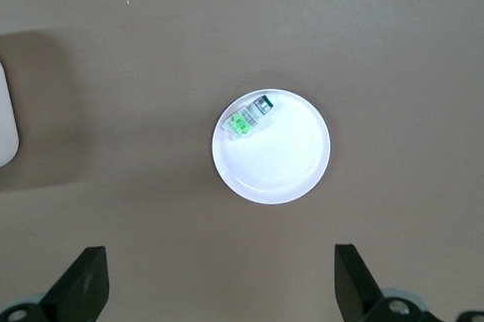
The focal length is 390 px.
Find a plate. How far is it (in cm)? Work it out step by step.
Pixel: (271, 165)
Opposite edges: (213, 146), (329, 146)
Span in the image = 329 − 213 = 116 px
Actual span ≈ 18.3 cm
Distance from the camera = focal length × actual span / span in the image = 390 × 18.3 / 116 = 61.5 cm
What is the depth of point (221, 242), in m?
0.651
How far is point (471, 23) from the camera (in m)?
0.578
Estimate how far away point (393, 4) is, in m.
0.580
